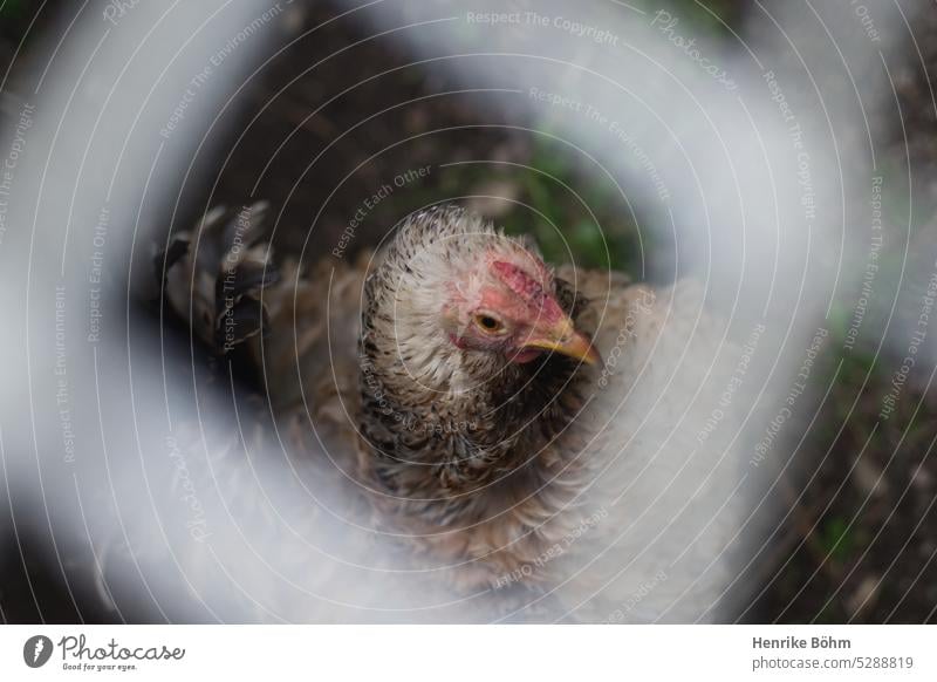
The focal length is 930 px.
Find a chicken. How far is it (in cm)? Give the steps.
Location: (481, 402)
Edge pixels: (172, 247), (734, 529)
Span in the image = sqrt((734 - 172)^2 + (529 - 247)^2) = 629 px
True span ≈ 23.0 cm
Distance from the camera = focal length * true span / span in the image = 930 * 23.0 / 629 = 34.0 cm
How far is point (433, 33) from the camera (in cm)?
31.8
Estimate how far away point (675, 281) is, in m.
0.341
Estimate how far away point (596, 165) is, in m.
0.333
